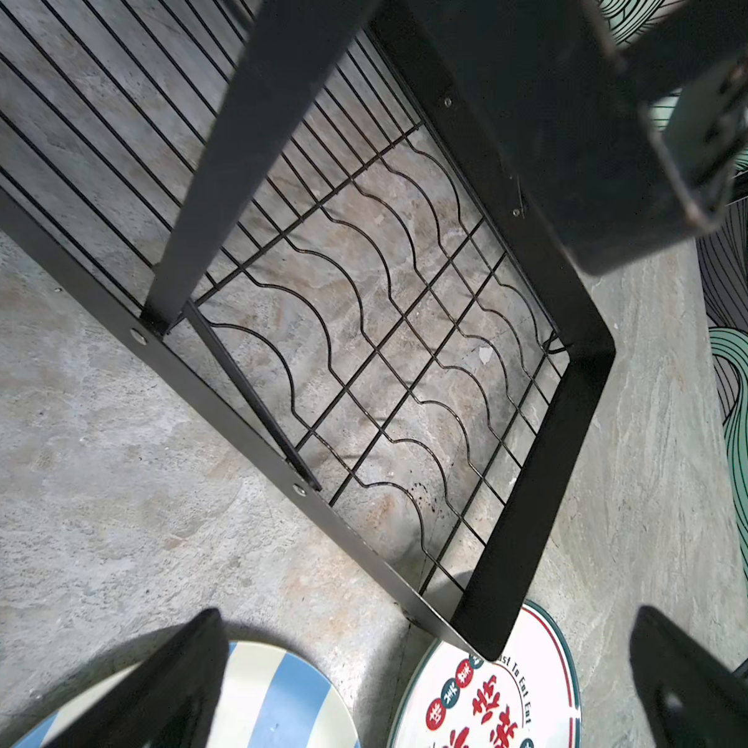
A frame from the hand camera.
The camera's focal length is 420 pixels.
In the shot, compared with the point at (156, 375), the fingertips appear lower.
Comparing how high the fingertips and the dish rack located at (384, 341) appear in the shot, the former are lower.
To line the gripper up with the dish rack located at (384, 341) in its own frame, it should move 31 mm left and 21 mm down.
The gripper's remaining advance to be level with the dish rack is 211 mm.
